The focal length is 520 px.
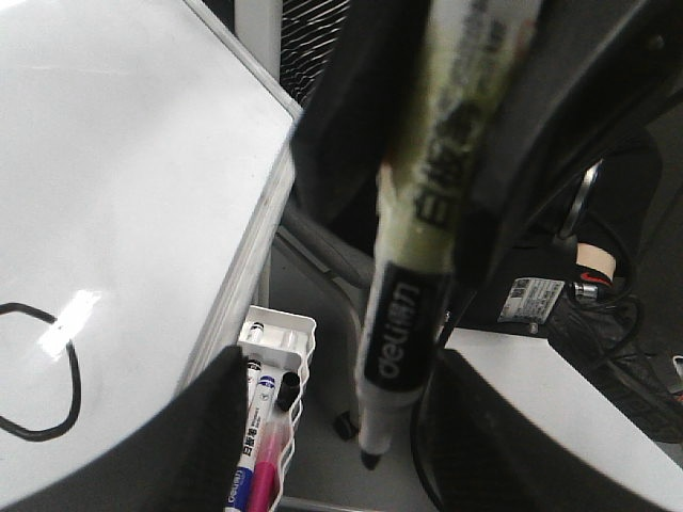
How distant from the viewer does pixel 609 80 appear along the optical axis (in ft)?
0.245

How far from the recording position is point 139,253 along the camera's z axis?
0.835 ft

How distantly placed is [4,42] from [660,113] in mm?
276

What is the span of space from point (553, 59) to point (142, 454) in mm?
76

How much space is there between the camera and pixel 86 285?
22.5 cm

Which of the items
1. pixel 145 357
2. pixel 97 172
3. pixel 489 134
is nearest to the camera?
pixel 489 134

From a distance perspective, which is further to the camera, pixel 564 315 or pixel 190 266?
pixel 564 315

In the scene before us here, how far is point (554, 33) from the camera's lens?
7.1cm

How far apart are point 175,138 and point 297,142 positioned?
0.261 m

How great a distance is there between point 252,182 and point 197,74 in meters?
0.088

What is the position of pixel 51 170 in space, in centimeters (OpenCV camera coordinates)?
(-13.0, -2.9, 23.8)

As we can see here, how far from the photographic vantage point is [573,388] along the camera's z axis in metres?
0.425

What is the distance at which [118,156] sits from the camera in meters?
0.275

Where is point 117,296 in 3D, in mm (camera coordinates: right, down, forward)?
(-99, 27, 234)

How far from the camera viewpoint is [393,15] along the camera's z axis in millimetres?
73

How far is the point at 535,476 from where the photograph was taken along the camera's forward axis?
69mm

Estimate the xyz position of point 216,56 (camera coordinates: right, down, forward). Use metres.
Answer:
(-0.097, -0.137, 0.405)

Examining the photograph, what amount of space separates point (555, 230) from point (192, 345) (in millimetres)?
259

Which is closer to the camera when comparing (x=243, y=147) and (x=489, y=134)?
(x=489, y=134)

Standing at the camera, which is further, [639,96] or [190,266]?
[190,266]

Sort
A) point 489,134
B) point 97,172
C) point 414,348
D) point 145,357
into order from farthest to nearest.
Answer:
point 97,172, point 145,357, point 414,348, point 489,134

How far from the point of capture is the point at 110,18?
0.324m

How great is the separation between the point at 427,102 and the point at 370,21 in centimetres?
1.4
